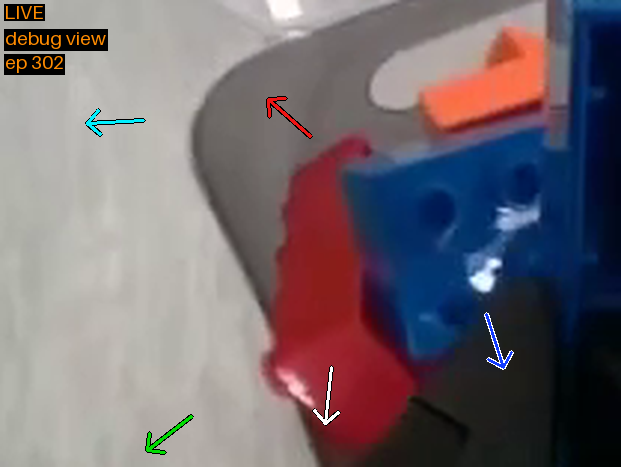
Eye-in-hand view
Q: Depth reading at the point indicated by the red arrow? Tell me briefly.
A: Depth: 0.199 m.
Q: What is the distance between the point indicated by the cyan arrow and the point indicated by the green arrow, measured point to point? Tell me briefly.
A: Roughly 0.113 m.
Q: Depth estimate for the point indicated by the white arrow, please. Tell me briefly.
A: Somewhere near 0.175 m.
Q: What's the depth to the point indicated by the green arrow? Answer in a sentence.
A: I'd say 0.249 m.
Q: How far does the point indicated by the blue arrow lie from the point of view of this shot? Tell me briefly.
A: 0.080 m, roughly.
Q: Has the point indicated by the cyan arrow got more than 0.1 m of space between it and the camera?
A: yes
